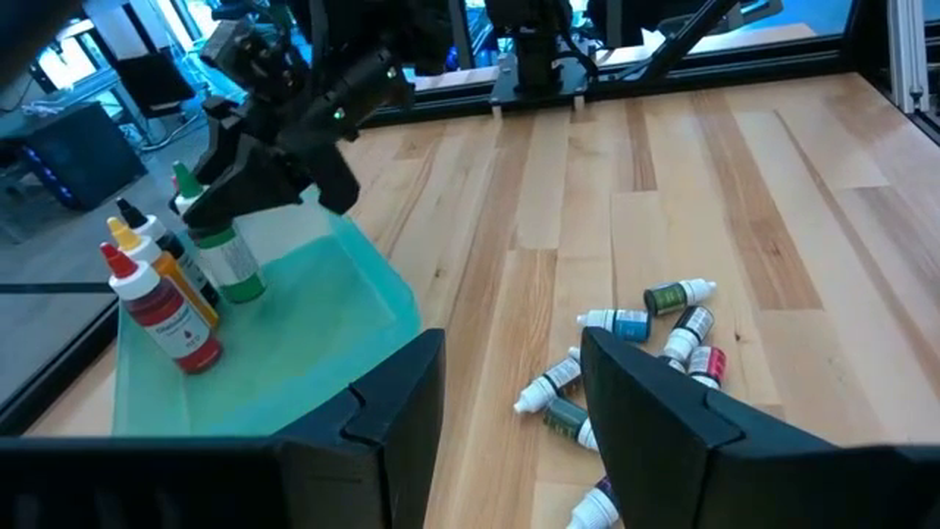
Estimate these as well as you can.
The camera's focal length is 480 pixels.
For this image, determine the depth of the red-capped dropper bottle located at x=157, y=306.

approximately 337 millimeters

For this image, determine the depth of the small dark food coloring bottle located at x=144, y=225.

approximately 384 millimeters

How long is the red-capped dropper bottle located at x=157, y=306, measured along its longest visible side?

approximately 119 millimeters

